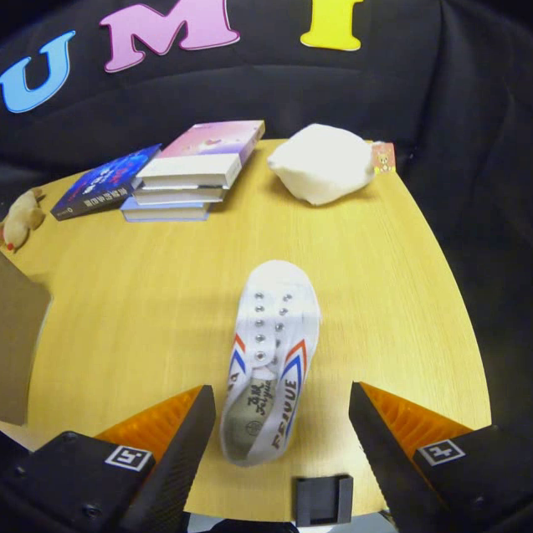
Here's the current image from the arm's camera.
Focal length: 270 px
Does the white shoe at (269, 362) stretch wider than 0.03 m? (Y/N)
Y
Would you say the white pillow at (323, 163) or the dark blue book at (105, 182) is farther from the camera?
My answer is the dark blue book.
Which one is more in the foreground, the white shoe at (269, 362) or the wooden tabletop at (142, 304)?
Looks like the white shoe.
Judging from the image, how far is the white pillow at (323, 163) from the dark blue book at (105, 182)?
My estimate is 42.5 cm.
